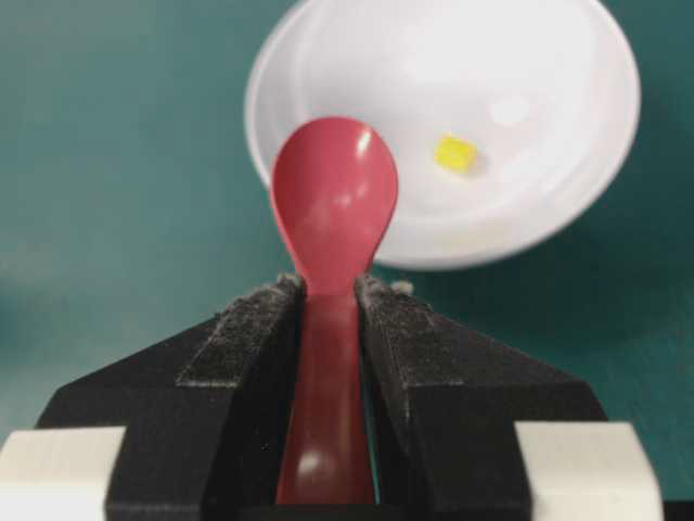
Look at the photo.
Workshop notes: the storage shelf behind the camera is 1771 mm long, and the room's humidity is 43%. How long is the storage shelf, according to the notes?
The storage shelf is 1771 mm long.
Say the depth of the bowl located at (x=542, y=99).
~322 mm.
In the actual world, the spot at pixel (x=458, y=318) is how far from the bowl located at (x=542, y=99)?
~108 mm.
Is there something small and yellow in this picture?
Yes, there is.
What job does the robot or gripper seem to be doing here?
It seems to be using a gripped red spoon to scoop or stir something in a white bowl.
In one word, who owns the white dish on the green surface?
Unknown
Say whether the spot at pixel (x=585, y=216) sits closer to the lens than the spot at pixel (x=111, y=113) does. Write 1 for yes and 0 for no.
1
